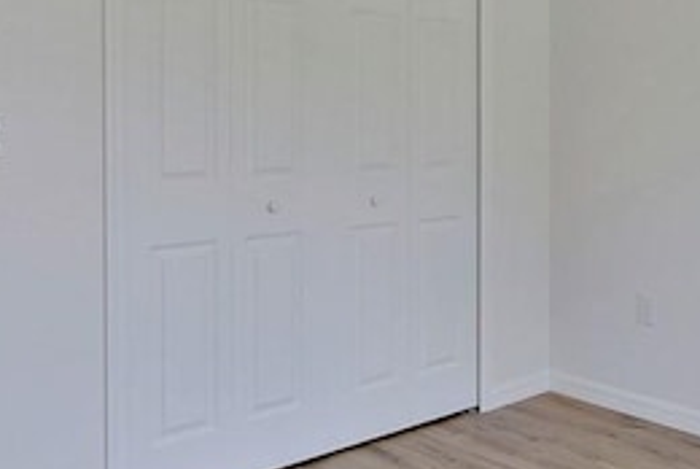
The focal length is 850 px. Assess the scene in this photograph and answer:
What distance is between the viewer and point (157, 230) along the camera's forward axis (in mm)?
2817

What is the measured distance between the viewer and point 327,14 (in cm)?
310

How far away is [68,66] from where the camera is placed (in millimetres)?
2566

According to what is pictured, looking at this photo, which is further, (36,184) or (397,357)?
(397,357)

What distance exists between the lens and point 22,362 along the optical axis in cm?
261

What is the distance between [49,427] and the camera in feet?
8.79

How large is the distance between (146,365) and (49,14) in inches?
43.5

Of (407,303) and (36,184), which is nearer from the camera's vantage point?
(36,184)

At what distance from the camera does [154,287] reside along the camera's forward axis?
9.31 ft

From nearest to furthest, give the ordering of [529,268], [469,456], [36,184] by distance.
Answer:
[36,184] < [469,456] < [529,268]

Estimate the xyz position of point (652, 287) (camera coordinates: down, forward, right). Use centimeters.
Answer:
(21, 346, 126)

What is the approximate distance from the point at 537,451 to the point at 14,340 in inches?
72.6

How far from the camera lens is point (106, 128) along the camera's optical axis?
8.68 ft

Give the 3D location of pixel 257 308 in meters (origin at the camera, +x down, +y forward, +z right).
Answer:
(0.24, 3.08, -0.30)

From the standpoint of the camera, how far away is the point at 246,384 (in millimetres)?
3073

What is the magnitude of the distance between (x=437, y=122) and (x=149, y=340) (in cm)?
140

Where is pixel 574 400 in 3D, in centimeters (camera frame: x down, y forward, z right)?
(73, 383, 101)

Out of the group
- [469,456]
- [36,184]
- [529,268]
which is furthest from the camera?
[529,268]

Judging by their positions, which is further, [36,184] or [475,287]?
[475,287]

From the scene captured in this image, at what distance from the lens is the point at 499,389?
379cm

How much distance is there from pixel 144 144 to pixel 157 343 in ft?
2.07

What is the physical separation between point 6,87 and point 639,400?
2.65 metres

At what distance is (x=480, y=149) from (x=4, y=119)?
1.89 meters
